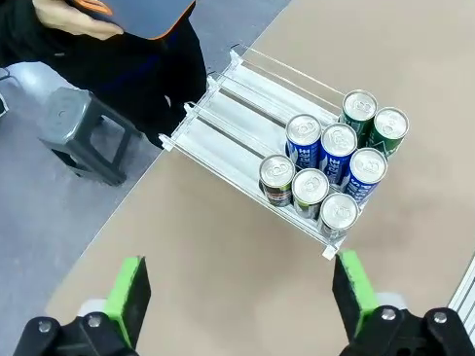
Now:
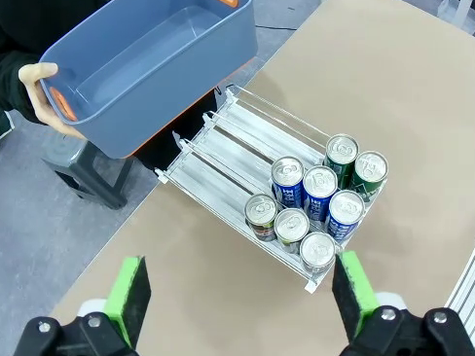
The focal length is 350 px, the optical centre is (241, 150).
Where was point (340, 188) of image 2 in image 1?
[358, 146]
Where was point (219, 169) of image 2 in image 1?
[227, 133]
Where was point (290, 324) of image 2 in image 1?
[309, 293]
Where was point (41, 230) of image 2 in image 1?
[39, 211]
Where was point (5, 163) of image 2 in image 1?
[0, 147]
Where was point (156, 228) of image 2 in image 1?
[162, 198]
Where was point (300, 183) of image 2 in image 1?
[317, 142]
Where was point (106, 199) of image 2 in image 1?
[105, 176]
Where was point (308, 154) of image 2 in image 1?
[319, 115]
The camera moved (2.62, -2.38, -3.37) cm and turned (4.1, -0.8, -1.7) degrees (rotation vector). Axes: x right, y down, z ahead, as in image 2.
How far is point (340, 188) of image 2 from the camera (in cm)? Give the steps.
Match in image 1: (358, 146)
Lens distortion: small
Without the rotation = (358, 146) rotated by (-4.1, 0.8, 1.7) degrees = (363, 175)
Disparity in x = 363 - 340 = 23 px
Pixels from centre = 363 - 241 = 122 px
Depth = (focal length · move right - pixels from centre · move ahead) / disparity = (350 · 2.62 - 122 · (-3.37)) / 23 = (917 - (-411.14)) / 23 = 1328.14 / 23 = 57.7 cm
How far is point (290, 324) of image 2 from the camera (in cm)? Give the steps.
Match in image 1: (309, 293)
Lens distortion: too large to triangulate
Depth by eye ≈ 55.0 cm
